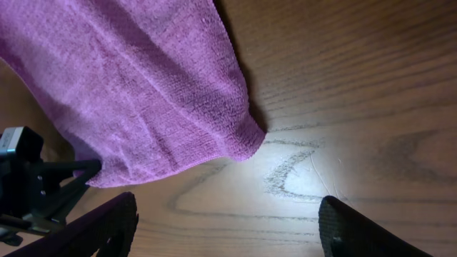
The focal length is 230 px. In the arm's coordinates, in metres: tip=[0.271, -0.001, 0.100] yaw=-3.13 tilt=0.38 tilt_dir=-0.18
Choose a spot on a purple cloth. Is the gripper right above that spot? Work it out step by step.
Purple cloth: at (124, 63)
Spot straight below the gripper: (276, 125)
Offset right in the image ≈ -0.151 m
Offset up in the image ≈ 0.045 m
Image right, in the arm's axes = (cos(yaw), sin(yaw)) = (cos(-3.13), sin(-3.13)) = (-1.000, -0.012)
Image up, in the arm's axes = (-sin(yaw), cos(yaw)) = (0.012, -1.000)
Move = offset right × image right + offset up × image up = -0.151 × (-1.000, -0.012) + 0.045 × (0.012, -1.000) = (0.152, -0.043) m
Goal = tip + move = (0.271, -0.001) + (0.152, -0.043) = (0.423, -0.044) m
Distance to move = √(0.152² + (-0.043)²) = 0.158 m
Lined up (within 0.02 m)? 0.158 ≥ 0.02, so no
